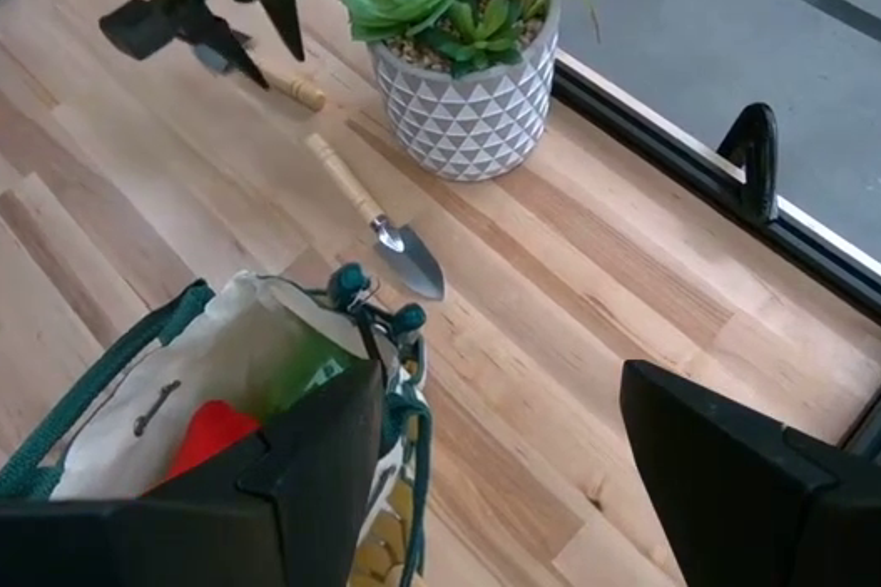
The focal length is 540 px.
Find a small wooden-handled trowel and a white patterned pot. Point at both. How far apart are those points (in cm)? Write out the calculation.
Small wooden-handled trowel: pixel (403, 251), depth ≈ 42.5 cm
White patterned pot: pixel (470, 119), depth ≈ 35.9 cm
Gap across the image ≈ 9.8 cm
Depth gap = 42.5 - 35.9 = 6.6 cm
Distance = √(gap across the image² + depth gap²) = √(9.8² + 6.6²) = 11.8 cm
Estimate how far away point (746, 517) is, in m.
0.068
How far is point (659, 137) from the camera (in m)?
0.427
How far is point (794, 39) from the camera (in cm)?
147.0
